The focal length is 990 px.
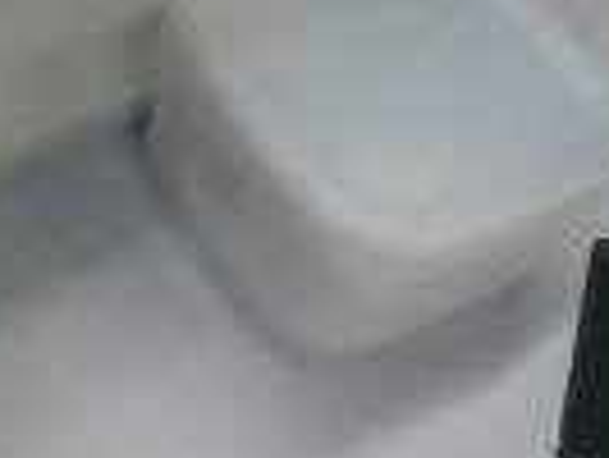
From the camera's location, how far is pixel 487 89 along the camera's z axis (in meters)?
0.295

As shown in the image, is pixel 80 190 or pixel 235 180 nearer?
pixel 235 180

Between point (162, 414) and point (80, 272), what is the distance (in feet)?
0.169

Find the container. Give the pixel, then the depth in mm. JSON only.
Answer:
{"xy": [400, 139], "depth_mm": 269}

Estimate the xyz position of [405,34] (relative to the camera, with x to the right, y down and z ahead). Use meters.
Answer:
(0.028, -0.056, 0.299)

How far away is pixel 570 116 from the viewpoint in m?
0.299

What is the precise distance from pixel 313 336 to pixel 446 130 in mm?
67

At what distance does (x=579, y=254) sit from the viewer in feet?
1.179

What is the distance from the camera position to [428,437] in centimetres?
29.1

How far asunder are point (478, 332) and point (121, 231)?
0.117m

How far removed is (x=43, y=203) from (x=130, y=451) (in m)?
0.087

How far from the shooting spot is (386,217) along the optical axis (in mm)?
247

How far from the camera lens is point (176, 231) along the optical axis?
1.017 feet

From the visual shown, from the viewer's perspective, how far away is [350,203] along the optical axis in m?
0.247

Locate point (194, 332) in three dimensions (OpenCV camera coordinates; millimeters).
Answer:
(-33, 30, 288)

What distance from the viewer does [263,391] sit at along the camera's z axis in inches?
11.12
